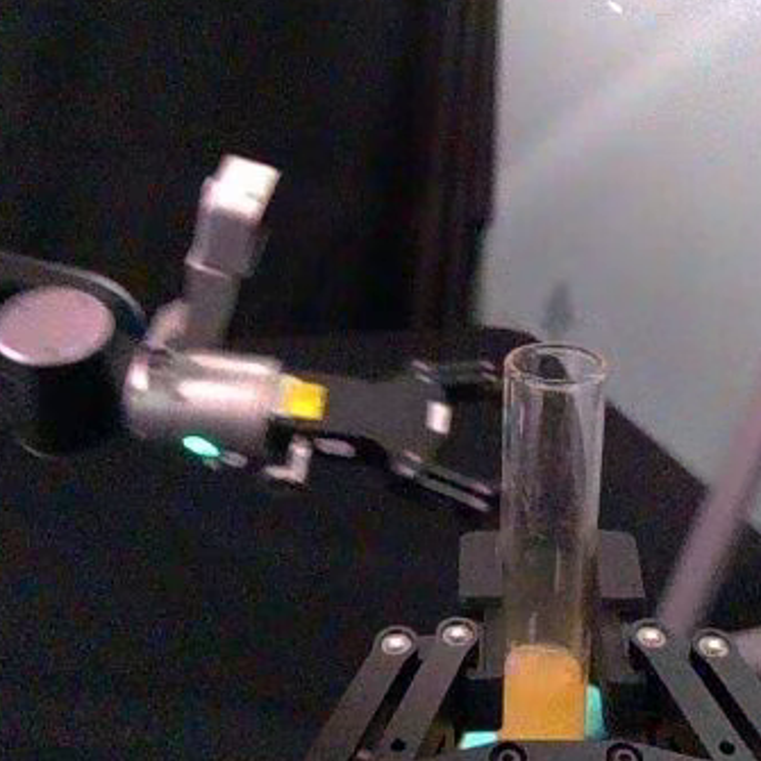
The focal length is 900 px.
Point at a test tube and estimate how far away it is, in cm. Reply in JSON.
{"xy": [553, 410], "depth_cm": 13.4}
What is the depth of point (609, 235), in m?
0.87
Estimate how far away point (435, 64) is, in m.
1.08
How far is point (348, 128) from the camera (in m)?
1.06
